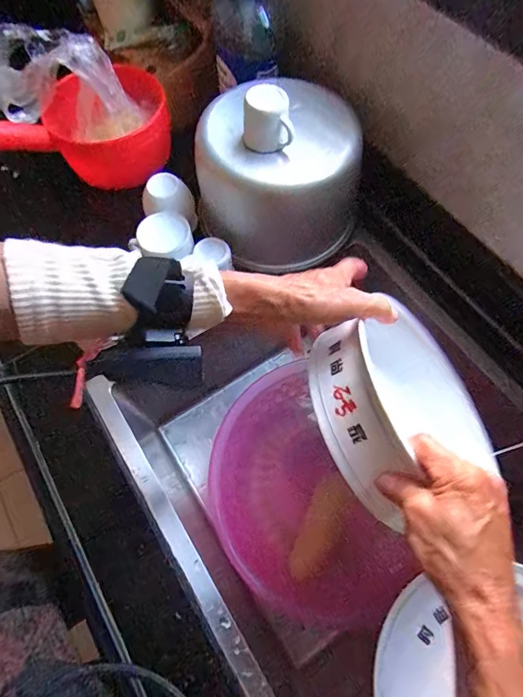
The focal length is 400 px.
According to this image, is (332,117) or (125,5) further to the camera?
(125,5)

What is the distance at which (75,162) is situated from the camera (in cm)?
60.7

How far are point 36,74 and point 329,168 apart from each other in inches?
15.98

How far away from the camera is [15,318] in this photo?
0.245 m

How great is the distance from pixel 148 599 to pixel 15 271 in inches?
13.64

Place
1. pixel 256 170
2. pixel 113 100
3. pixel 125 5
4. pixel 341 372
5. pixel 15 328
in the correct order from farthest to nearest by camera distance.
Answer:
pixel 125 5, pixel 113 100, pixel 256 170, pixel 341 372, pixel 15 328

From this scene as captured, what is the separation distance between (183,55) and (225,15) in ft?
0.358

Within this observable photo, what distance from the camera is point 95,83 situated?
1.773ft

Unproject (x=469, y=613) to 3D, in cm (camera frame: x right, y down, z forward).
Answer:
(11.2, 14.3, 21.5)

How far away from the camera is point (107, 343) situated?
28.0 cm

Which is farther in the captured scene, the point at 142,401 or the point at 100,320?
the point at 142,401

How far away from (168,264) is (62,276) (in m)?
0.067

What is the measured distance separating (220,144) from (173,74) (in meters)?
0.280

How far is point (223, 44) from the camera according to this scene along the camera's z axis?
1.893 ft

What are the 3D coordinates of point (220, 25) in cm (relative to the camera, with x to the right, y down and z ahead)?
(-5.9, -46.7, 57.8)

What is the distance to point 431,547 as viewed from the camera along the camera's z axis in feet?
0.772

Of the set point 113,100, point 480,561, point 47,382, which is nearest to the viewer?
point 480,561

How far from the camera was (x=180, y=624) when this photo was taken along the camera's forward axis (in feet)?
1.303

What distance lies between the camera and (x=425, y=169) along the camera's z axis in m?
0.504

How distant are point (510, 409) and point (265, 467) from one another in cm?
36.1

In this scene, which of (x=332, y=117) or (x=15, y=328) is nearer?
(x=15, y=328)

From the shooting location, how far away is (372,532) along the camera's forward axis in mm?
586

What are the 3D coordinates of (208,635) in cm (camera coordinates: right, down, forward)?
(-5.2, 28.3, 39.4)
